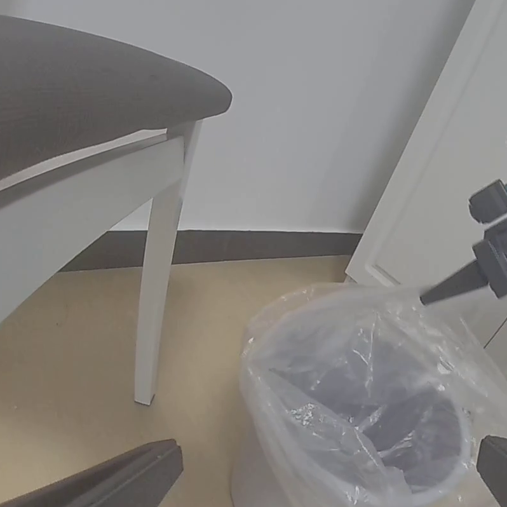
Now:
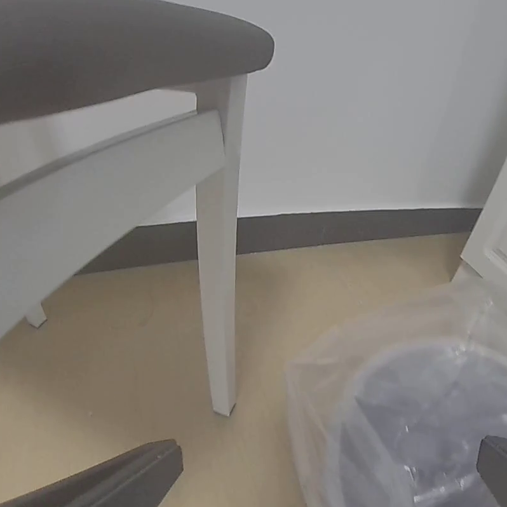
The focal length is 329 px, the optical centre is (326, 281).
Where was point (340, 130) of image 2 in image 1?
[246, 158]
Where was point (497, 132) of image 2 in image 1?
[379, 168]
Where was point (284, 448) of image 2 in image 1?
[202, 431]
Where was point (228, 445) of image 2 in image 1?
[152, 430]
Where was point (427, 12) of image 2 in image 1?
[330, 65]
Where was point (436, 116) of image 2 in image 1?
[328, 152]
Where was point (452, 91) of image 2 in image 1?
[343, 132]
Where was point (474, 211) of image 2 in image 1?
[356, 237]
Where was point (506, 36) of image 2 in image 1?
[392, 89]
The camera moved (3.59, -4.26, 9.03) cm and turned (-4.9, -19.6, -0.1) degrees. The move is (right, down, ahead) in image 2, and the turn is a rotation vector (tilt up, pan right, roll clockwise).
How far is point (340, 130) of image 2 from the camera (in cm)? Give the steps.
Same point in image 1: (246, 158)
Lens distortion: too large to triangulate
Depth ≈ 62.7 cm
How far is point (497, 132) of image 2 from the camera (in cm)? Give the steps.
Same point in image 1: (379, 168)
Lens distortion: too large to triangulate
Depth ≈ 80.5 cm
